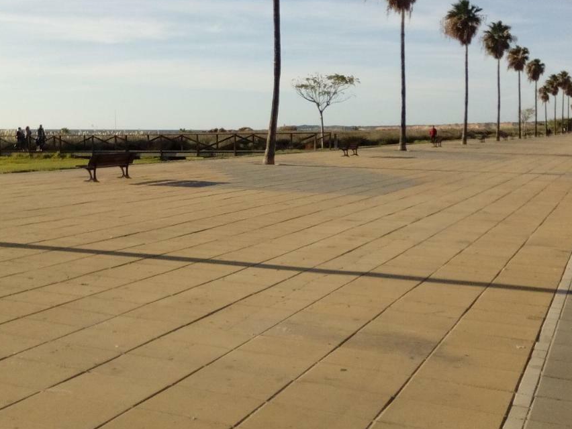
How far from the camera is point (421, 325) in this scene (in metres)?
6.16

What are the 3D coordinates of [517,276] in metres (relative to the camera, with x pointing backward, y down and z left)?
(-8.25, 0.64, -2.40)

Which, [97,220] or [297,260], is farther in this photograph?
[97,220]

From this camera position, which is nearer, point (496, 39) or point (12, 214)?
point (12, 214)

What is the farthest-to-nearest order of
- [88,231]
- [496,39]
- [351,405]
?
1. [496,39]
2. [88,231]
3. [351,405]

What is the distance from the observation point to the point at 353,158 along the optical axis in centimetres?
3299

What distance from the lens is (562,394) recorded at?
464 cm

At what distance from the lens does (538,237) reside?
11108 mm

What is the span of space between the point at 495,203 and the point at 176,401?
12.4m

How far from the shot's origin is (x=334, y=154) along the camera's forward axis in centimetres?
3587

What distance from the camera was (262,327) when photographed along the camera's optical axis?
605cm

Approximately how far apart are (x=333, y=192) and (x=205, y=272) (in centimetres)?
943

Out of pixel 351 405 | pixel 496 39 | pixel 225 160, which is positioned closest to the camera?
pixel 351 405

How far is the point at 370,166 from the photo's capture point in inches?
1082

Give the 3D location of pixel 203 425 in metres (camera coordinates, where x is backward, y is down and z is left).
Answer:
(-4.12, 1.10, 0.43)

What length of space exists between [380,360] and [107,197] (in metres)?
11.2

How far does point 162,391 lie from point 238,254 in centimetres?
474

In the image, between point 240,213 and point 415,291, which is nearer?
point 415,291

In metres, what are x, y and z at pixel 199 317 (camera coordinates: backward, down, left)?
(-6.34, 0.83, 0.70)

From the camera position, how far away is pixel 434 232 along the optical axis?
37.2 feet

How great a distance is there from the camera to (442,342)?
572 centimetres

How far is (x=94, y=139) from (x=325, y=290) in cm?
4125

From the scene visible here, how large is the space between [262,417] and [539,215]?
10.6 meters
